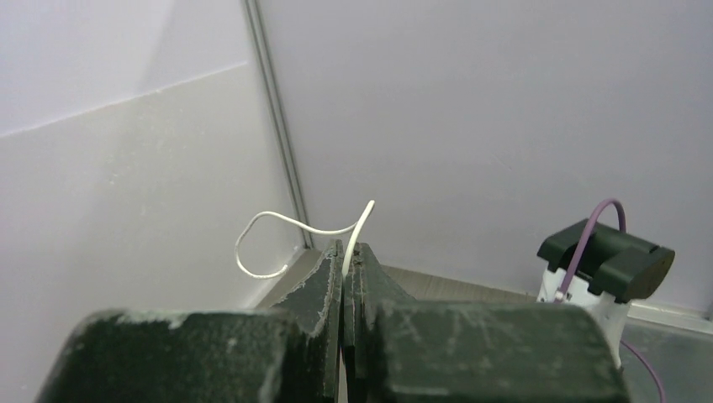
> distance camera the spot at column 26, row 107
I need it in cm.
51.9 centimeters.
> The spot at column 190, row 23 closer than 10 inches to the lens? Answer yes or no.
no
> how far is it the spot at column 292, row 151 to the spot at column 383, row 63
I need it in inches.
Roughly 14.9 inches in a straight line.
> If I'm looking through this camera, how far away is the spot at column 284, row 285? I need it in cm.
It's roughly 103.7 centimeters from the lens.
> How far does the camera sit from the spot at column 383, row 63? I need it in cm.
80.7 centimeters, roughly.
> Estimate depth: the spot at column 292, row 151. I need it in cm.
The depth is 104.6 centimeters.
